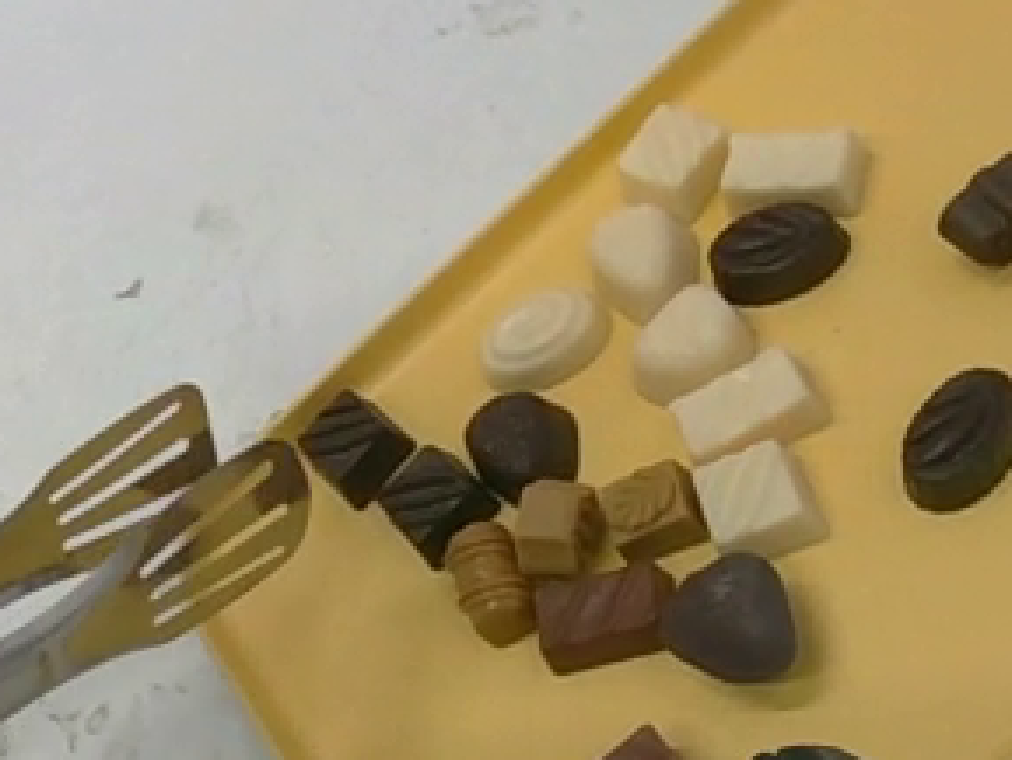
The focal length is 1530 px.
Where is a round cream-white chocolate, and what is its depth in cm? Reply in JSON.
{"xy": [541, 344], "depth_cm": 42.8}
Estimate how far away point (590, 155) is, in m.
0.451
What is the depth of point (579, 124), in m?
0.469
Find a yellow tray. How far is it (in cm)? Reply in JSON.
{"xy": [964, 29], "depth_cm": 40.9}
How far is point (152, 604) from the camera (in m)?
0.367
